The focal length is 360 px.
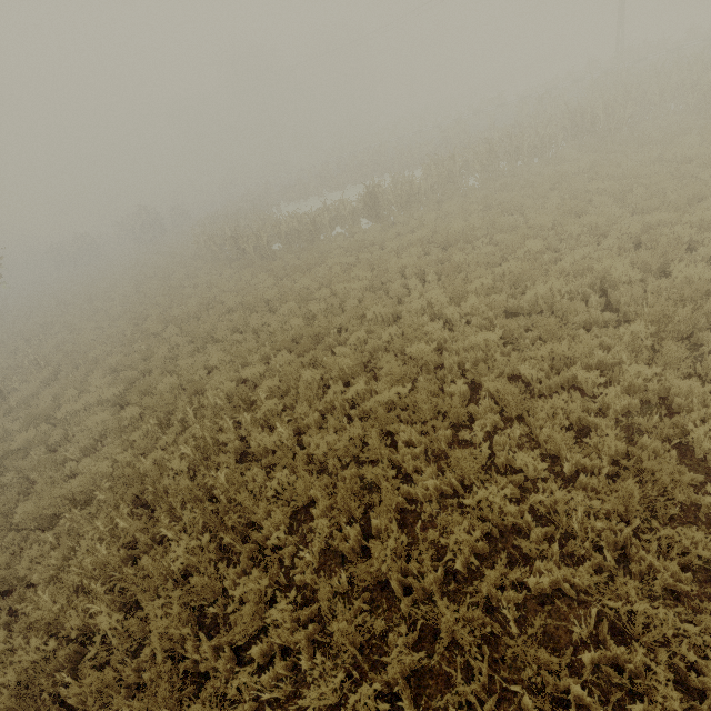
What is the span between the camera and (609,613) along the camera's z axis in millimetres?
3494

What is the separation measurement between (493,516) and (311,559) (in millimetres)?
2535

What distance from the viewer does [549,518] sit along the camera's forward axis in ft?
15.2

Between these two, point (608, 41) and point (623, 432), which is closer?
point (623, 432)

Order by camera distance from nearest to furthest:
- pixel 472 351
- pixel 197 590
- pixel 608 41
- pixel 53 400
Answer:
pixel 197 590
pixel 472 351
pixel 53 400
pixel 608 41

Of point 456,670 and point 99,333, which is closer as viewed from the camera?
point 456,670

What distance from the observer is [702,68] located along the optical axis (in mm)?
16359

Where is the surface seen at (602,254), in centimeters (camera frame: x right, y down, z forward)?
(594, -242, 855)

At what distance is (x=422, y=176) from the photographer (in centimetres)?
1867

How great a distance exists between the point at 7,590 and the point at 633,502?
10307 mm

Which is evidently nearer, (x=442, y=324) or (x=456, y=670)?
(x=456, y=670)

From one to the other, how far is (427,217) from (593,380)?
10.6m

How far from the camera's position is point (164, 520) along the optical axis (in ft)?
19.4

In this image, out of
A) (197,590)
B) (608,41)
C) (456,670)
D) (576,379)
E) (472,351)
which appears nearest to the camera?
(456,670)

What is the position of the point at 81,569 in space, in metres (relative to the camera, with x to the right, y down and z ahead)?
(-4.32, 3.37, 5.61)

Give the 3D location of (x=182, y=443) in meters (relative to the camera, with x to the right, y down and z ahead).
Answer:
(-3.53, 1.81, 7.27)

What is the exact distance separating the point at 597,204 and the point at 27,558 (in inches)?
645

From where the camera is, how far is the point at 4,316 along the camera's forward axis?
93.1ft

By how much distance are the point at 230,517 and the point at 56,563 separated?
364 centimetres

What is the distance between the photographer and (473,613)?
3.80 meters

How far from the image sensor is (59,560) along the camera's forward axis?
6371mm

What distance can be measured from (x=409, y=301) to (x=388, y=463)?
5.44 metres
